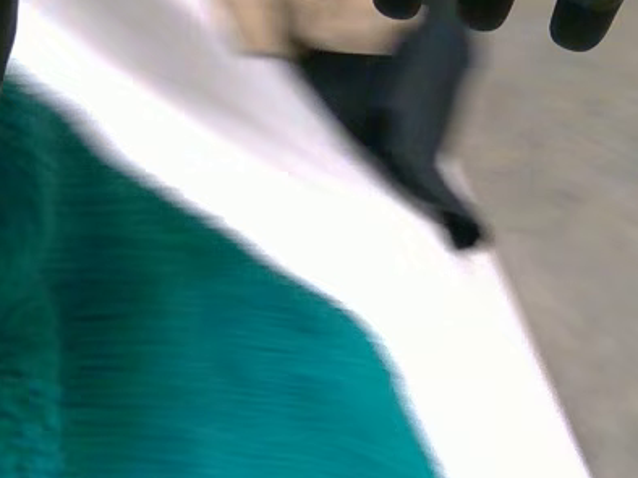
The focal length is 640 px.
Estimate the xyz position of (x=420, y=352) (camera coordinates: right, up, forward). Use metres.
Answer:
(0.064, -0.072, 0.407)

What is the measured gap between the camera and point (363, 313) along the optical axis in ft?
1.208

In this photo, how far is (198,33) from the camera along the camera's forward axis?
374 mm

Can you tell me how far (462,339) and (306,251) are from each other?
0.194 meters

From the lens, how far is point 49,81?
251 millimetres

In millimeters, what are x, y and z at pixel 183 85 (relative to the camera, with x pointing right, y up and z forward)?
(-71, 81, 332)

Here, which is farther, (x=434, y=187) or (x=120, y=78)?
(x=434, y=187)

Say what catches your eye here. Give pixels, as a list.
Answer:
- towel (177, 477)

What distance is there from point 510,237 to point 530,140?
0.118 metres

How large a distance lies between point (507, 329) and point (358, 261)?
0.280 m

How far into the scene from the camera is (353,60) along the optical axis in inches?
17.82

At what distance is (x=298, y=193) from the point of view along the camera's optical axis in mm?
378

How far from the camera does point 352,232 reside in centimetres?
41.4

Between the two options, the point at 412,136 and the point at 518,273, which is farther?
the point at 518,273

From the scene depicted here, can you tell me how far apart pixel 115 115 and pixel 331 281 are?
5.81 inches

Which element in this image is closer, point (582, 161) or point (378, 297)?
point (378, 297)

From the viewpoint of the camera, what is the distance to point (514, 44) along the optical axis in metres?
0.803

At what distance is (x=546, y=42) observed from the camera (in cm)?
77.7
